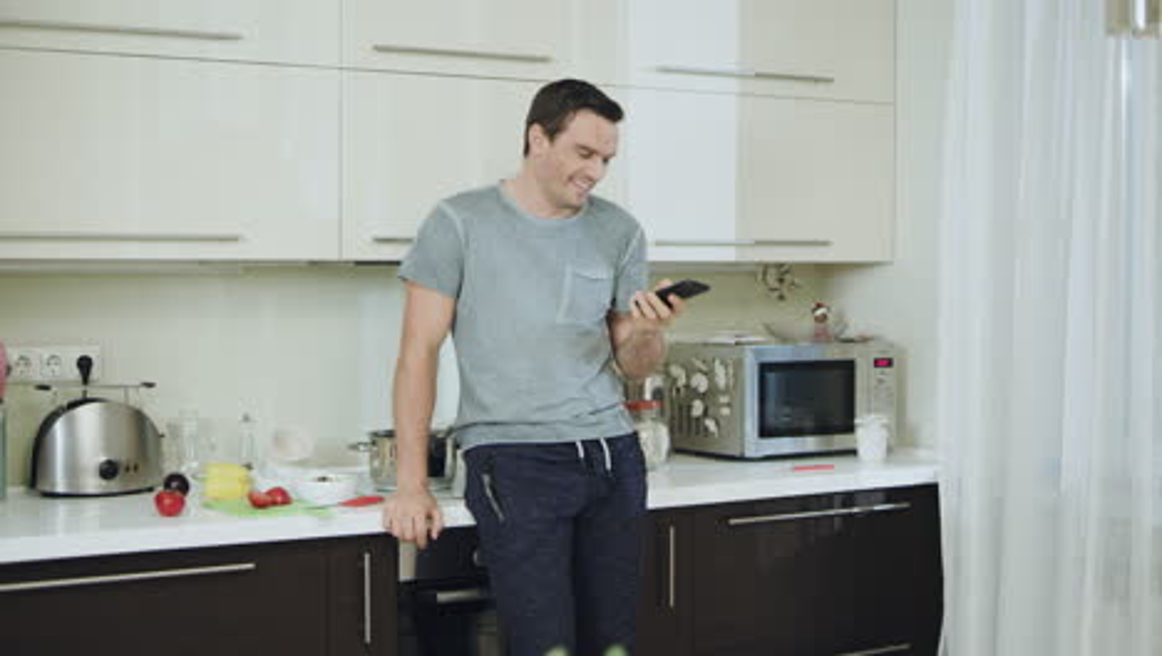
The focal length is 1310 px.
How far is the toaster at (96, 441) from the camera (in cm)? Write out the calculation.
Opposite edges: (32, 448), (162, 448)
Physical size ≈ 24.9 cm
Size in pixels = 162 - 32 = 130 px
Depth = focal length · physical size / size in pixels = 1310 · 24.9 / 130 = 250.9 cm
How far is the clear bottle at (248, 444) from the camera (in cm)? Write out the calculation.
Opposite edges: (247, 411), (247, 467)
Physical size ≈ 12.2 cm
Size in pixels = 467 - 411 = 56 px
Depth = focal length · physical size / size in pixels = 1310 · 12.2 / 56 = 285.4 cm
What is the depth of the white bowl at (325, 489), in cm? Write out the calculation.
Opposite edges: (292, 489), (357, 489)
Physical size ≈ 12.0 cm
Size in pixels = 357 - 292 = 65 px
Depth = focal length · physical size / size in pixels = 1310 · 12.0 / 65 = 241.8 cm
